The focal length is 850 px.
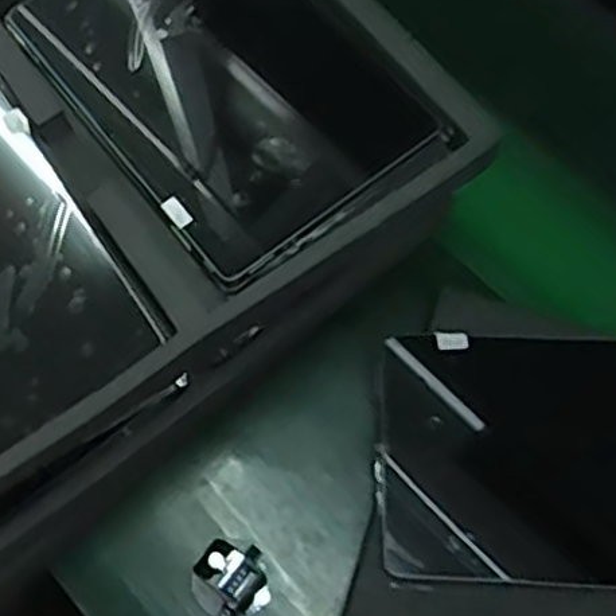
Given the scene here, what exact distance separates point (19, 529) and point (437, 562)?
267 millimetres

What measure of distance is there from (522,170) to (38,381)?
0.50 meters

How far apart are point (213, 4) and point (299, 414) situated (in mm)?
373

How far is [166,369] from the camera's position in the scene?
47.3 cm

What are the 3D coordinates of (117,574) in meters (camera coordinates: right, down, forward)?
(-0.137, 0.191, 0.591)

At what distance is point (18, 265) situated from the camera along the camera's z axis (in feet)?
1.63

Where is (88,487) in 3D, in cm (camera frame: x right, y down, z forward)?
(-13.7, 11.1, 50.8)

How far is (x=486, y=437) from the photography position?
0.61 m

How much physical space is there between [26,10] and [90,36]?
52mm

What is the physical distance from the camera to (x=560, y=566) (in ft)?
1.88

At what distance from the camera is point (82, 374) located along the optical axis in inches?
19.01

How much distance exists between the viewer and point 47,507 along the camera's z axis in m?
0.50

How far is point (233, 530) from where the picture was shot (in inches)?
23.68

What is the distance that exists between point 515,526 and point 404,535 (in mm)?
77

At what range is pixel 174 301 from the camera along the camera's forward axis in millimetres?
484

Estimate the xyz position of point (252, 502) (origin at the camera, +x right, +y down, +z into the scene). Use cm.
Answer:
(-4.3, 14.1, 61.4)

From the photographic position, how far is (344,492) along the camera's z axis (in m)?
0.62
